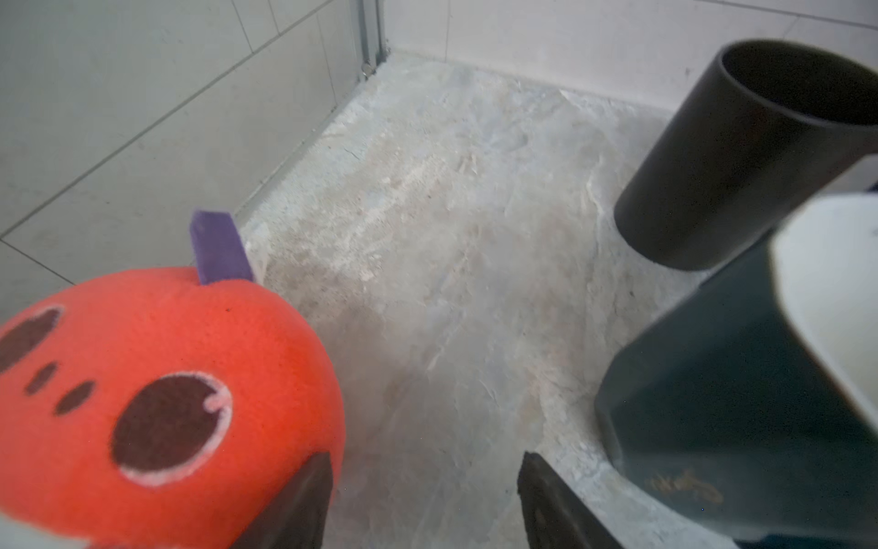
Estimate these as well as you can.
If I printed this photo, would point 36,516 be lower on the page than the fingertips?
yes
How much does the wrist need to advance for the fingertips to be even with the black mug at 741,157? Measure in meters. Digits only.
0.102
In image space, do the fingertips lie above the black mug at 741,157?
no
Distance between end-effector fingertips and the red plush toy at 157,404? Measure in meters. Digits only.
0.074
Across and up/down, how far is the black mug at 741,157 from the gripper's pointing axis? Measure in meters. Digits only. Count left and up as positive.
(-0.157, 0.074)
